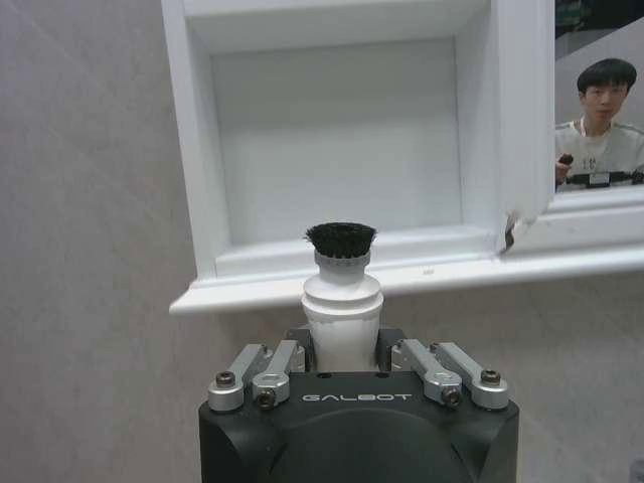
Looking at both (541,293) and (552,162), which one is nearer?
(552,162)

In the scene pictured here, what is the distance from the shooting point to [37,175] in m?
0.454

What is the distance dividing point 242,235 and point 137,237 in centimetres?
12.9

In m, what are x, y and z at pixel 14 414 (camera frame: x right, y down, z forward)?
(-0.388, 0.211, 0.491)

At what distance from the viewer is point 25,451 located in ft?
1.635

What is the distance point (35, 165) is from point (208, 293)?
11.10 inches

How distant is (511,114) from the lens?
34.8cm

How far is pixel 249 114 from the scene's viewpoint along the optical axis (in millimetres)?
436

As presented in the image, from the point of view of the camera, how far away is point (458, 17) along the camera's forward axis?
377 mm

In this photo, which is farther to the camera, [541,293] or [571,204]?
[541,293]

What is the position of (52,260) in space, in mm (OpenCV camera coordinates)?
(-323, 17, 467)

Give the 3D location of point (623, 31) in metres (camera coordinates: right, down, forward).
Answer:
(0.309, -0.221, 0.403)

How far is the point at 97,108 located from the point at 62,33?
0.277 ft

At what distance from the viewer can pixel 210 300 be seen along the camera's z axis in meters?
0.351

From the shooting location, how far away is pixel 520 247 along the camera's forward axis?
0.366m

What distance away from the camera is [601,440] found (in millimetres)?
525

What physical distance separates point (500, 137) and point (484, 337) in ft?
0.848

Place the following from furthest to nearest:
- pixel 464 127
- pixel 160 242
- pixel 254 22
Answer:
pixel 160 242
pixel 464 127
pixel 254 22

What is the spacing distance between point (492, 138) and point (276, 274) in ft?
0.790

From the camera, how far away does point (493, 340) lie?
0.495 meters

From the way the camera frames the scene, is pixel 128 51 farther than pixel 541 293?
No

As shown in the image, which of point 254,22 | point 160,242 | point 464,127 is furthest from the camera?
point 160,242

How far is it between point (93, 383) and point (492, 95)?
559 mm
